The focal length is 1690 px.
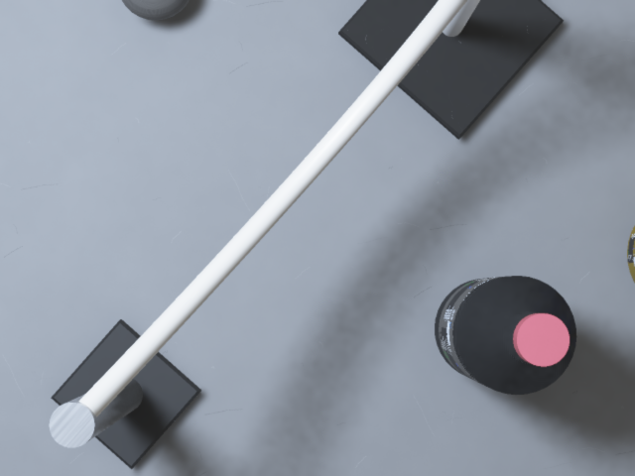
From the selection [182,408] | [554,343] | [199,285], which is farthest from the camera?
[182,408]

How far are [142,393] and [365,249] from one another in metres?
0.20

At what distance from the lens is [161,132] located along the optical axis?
126.2 centimetres

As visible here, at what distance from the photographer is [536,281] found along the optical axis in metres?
1.07

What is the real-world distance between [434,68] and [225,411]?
0.977 ft

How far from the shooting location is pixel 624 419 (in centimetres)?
125.8

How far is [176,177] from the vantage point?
126.1cm

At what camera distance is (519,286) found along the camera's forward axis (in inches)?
41.70

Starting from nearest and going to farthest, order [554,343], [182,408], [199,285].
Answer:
[554,343] → [199,285] → [182,408]

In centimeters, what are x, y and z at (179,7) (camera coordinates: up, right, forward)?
(16.8, -10.1, 123.0)

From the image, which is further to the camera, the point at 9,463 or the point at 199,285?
the point at 9,463

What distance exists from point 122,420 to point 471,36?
15.12 inches

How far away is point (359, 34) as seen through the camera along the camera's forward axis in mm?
1251

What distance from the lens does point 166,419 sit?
4.068 ft

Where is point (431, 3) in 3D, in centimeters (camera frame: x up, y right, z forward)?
(17.4, 8.4, 125.2)

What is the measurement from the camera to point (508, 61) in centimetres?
125.2

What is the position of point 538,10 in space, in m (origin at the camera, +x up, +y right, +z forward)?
(0.169, 0.164, 1.253)

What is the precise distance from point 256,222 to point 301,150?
22.7cm

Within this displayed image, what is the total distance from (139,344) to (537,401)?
38.2 centimetres

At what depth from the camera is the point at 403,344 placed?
1.26 metres

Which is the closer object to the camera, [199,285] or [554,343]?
[554,343]

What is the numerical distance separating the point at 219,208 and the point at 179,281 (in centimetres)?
6.2
